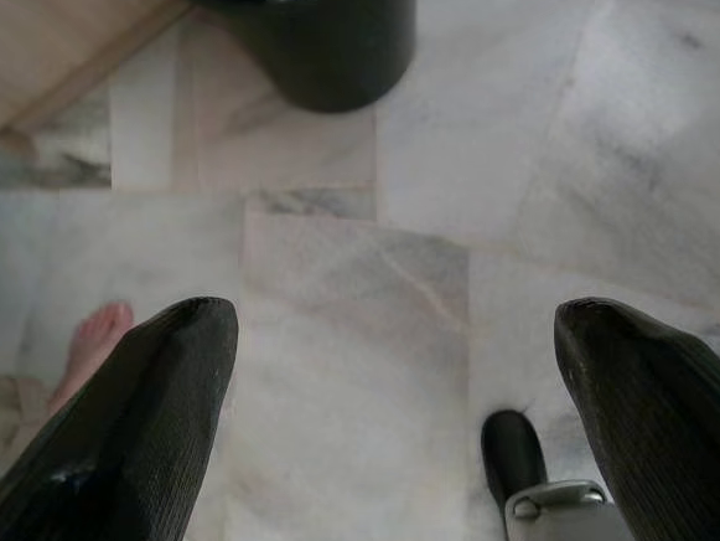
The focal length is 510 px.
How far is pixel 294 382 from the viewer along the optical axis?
2.256 ft

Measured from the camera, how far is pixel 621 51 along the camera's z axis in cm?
66.9

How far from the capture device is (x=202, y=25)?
2.724 feet

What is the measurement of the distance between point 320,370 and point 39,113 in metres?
0.617

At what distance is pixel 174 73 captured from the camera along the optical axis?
823 millimetres

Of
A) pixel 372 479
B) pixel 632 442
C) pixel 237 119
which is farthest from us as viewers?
pixel 237 119

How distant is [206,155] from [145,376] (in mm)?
771

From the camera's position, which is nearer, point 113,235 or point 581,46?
point 581,46

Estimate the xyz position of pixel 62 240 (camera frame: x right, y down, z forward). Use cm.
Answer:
(-49.0, -5.0, 82.2)

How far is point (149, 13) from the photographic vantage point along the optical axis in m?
0.770

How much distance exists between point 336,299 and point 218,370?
60.1 centimetres

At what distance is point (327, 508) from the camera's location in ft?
2.150

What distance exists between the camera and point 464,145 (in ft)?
2.257

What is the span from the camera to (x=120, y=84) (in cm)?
83.4

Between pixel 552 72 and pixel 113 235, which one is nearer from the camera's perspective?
pixel 552 72

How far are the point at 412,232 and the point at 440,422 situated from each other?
0.830 feet

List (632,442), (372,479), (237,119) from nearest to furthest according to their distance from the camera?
(632,442), (372,479), (237,119)

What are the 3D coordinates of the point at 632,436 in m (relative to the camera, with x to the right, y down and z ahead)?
(0.040, 0.024, 0.073)

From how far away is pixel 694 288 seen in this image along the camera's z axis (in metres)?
0.613

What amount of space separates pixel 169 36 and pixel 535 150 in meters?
0.621

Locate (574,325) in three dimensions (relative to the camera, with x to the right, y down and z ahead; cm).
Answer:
(4.0, 1.0, 9.2)

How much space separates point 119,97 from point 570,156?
0.713m
